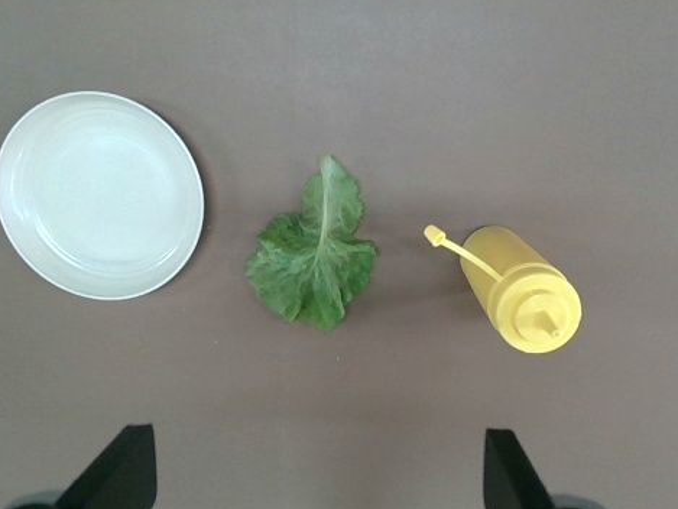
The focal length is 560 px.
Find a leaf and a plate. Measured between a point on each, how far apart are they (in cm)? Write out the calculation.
Leaf: pixel (308, 266), depth ≈ 54.4 cm
Plate: pixel (100, 194), depth ≈ 54.3 cm
Offset in the image plane ≈ 21.5 cm
Depth offset = 54.4 - 54.3 = 0.1 cm
Total distance = sqrt(offset in the image plane^2 + depth offset^2) = sqrt(21.5^2 + 0.1^2) = 21.5 cm
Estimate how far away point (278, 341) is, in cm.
58.3
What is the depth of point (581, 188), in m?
0.543
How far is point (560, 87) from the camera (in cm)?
52.1
